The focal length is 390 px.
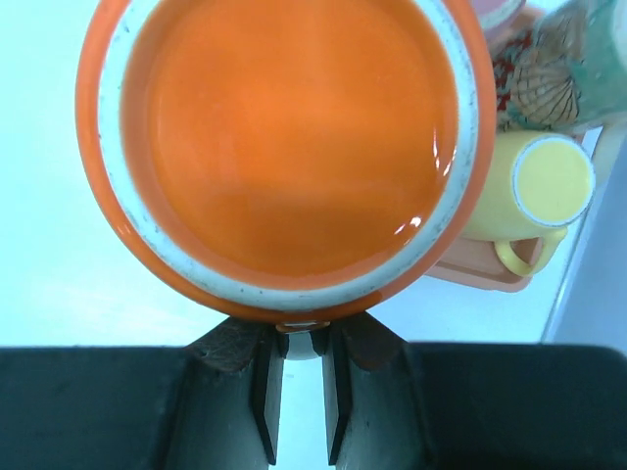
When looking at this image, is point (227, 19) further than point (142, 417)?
Yes

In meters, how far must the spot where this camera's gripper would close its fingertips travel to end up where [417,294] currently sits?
0.226

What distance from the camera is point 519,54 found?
0.254 meters

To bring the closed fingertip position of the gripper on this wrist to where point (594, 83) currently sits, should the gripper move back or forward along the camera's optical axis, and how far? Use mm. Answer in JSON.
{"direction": "forward", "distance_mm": 58}

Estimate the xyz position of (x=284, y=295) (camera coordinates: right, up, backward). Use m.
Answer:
(-0.006, -0.015, -0.093)

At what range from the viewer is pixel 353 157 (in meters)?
0.098

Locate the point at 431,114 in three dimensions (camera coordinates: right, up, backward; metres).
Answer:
(0.030, 0.030, -0.097)

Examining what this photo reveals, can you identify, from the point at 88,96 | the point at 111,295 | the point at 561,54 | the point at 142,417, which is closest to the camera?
the point at 142,417

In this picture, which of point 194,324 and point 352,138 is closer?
point 352,138

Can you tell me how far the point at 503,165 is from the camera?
0.755 feet

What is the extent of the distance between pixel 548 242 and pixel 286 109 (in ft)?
0.745

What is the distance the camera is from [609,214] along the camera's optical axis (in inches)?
14.82

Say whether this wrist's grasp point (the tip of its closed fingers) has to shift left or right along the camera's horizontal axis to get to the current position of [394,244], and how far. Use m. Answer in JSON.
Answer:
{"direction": "right", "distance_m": 0.024}

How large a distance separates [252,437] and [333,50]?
0.286ft

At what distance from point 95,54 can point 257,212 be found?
0.168 feet

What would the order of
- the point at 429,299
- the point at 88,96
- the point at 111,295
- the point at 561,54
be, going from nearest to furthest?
the point at 88,96, the point at 561,54, the point at 111,295, the point at 429,299

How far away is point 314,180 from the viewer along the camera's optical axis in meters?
0.098

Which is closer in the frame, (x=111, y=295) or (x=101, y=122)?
(x=101, y=122)

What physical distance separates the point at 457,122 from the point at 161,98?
0.238ft

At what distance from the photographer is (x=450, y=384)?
32mm

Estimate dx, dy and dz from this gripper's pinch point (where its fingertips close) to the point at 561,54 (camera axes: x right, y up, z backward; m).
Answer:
(0.146, 0.122, -0.069)

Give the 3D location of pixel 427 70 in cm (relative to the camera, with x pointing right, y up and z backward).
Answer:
(2.9, 4.0, -9.5)

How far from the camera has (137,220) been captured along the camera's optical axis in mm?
90

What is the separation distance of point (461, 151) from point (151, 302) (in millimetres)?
299

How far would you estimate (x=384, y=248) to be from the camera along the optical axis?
0.321 feet

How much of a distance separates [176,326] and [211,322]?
0.029 meters

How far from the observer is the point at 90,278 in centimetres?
32.0
